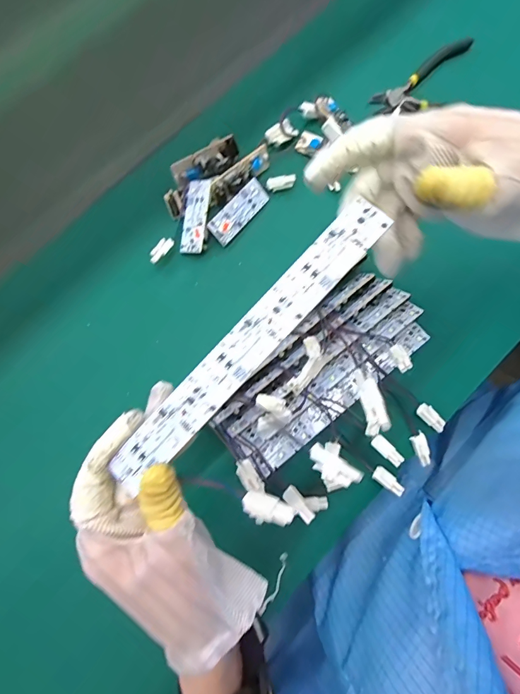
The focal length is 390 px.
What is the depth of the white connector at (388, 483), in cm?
31.8
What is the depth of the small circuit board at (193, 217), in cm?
35.9
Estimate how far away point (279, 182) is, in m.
0.365
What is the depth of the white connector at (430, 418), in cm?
32.5
